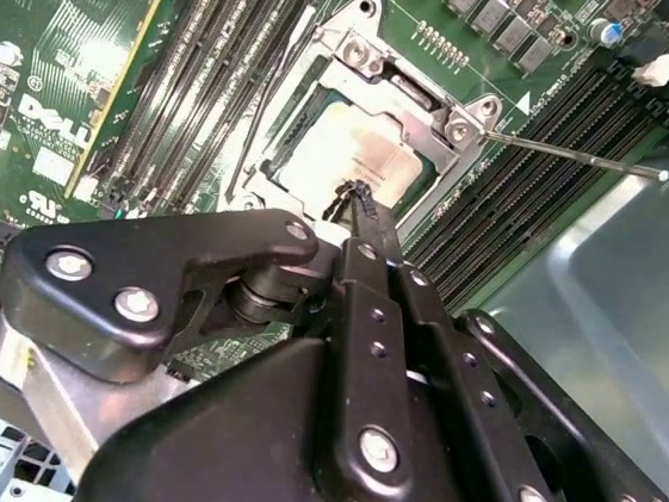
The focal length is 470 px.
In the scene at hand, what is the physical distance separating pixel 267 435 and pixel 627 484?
2.76 inches

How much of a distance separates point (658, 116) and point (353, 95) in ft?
0.351

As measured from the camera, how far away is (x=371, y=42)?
160 millimetres

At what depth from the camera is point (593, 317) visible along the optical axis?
172mm

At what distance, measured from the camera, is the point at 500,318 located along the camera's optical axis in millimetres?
209

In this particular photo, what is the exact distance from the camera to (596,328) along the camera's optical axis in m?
0.168

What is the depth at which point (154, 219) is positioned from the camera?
93 millimetres

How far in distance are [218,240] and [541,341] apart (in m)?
0.141

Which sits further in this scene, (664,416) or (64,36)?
(64,36)

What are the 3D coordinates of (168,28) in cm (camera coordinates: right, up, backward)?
(-5.3, 7.1, -14.9)

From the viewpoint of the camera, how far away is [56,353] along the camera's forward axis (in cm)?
7.1

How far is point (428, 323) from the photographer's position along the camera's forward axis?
0.108 m

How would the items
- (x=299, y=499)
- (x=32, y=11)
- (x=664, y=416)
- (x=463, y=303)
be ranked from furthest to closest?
(x=463, y=303) → (x=32, y=11) → (x=664, y=416) → (x=299, y=499)

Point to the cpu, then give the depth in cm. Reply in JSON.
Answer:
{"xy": [352, 149], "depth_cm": 17.4}

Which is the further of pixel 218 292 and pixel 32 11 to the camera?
pixel 32 11

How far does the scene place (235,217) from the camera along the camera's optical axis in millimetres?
109

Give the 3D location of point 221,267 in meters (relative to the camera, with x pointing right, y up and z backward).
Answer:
(-0.023, -0.003, -0.096)

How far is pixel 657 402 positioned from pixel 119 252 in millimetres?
150
